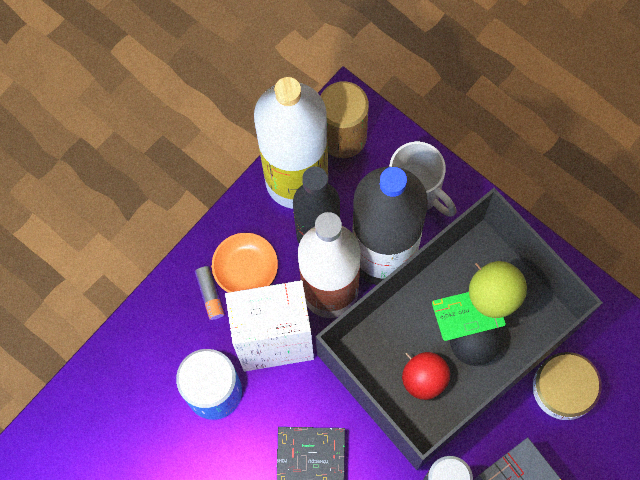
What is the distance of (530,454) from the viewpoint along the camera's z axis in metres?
1.534

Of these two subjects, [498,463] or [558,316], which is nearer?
[498,463]

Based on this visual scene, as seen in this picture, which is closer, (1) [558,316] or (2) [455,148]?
(1) [558,316]

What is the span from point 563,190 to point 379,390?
898 millimetres

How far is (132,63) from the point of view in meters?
2.476

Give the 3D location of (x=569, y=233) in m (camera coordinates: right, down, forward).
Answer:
(0.476, -0.012, 2.361)

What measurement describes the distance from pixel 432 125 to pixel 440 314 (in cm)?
90.5

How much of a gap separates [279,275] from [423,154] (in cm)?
25.6

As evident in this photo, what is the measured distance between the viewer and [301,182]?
5.270ft

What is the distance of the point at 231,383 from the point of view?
153.0 cm

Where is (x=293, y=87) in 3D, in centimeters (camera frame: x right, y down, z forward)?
(-3.1, -17.6, 142.4)

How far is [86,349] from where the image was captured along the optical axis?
1.658 metres

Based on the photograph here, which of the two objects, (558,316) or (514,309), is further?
(558,316)

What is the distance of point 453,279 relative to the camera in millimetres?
1674

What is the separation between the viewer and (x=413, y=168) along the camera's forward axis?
171.9cm

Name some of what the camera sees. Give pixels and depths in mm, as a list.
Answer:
- battery [209, 293]: 1655 mm

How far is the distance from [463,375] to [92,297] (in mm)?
940

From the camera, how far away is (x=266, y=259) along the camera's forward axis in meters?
1.683
